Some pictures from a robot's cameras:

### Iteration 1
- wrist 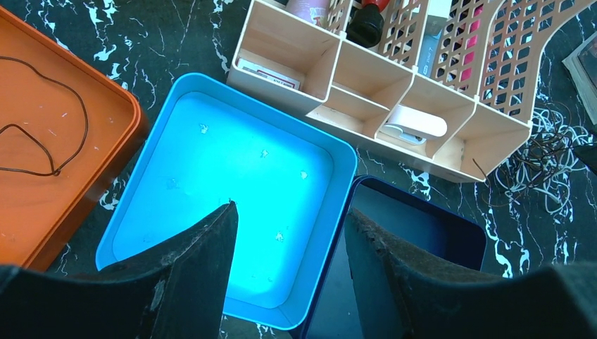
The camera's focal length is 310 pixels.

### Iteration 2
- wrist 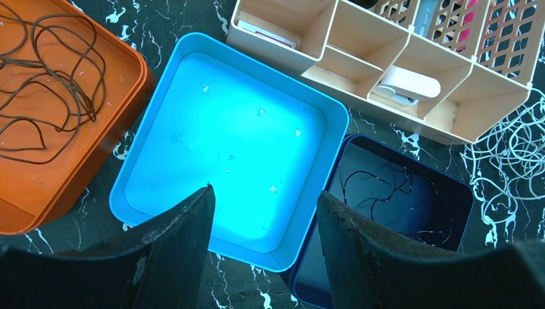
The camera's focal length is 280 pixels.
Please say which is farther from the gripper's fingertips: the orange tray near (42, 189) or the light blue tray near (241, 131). The orange tray
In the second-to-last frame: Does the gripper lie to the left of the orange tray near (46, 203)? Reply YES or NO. NO
